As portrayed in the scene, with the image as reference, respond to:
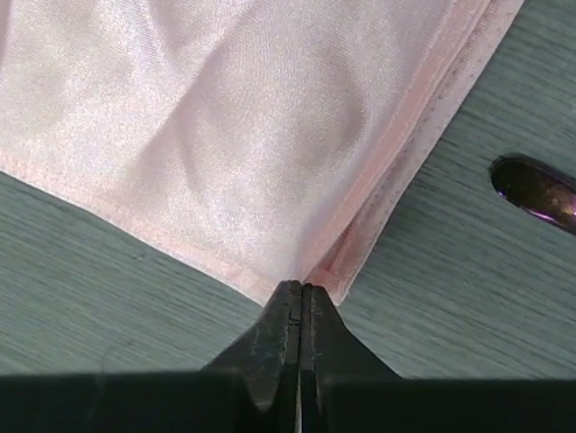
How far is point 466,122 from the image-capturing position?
0.417 ft

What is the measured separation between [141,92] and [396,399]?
0.129 m

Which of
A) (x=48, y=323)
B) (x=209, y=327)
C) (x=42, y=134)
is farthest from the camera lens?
(x=48, y=323)

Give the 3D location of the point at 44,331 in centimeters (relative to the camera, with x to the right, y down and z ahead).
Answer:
(-9.5, 4.5, 21.1)

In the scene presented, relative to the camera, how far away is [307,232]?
154 mm

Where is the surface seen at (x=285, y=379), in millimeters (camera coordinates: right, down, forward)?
(0, 25, 80)

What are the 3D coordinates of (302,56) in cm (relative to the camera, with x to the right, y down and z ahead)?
(0.4, -3.8, 12.9)

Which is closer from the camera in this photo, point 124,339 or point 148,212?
point 148,212

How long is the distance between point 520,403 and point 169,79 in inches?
5.01

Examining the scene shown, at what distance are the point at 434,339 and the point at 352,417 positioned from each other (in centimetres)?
13.9

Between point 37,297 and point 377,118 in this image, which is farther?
point 37,297

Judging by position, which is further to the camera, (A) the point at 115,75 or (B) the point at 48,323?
(B) the point at 48,323

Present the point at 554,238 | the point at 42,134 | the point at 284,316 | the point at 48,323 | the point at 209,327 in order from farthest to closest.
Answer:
the point at 48,323, the point at 209,327, the point at 42,134, the point at 554,238, the point at 284,316

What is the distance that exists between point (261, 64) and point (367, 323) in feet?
0.278

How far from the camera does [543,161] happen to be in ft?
0.418

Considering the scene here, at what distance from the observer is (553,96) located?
11.9 centimetres

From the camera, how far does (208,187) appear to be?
0.156 meters

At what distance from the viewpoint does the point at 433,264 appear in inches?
5.91

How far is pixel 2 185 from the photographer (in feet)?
0.580

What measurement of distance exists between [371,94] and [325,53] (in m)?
0.015

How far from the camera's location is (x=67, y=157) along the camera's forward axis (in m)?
0.164

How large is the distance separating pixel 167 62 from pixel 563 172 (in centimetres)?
10.3

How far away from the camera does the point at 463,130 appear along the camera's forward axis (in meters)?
0.129
